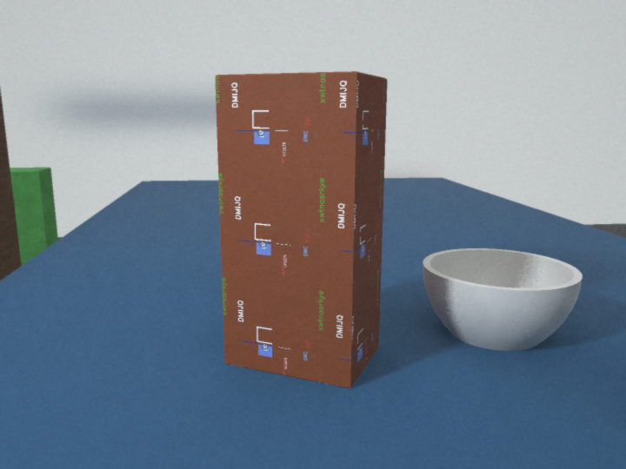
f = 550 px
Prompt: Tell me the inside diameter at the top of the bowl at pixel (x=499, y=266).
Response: 8.9cm

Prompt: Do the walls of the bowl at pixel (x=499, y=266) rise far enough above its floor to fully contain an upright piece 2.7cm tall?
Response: yes

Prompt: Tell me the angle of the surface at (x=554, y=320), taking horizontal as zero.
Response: 69°

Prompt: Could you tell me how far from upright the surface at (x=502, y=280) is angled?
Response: 20°

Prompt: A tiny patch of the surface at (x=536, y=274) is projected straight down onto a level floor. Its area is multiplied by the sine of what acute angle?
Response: 11°

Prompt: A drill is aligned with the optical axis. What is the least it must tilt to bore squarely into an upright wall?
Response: 13°

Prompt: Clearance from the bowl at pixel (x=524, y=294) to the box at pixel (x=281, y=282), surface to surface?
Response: 3.6cm

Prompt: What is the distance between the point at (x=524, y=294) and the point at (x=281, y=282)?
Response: 13.8cm

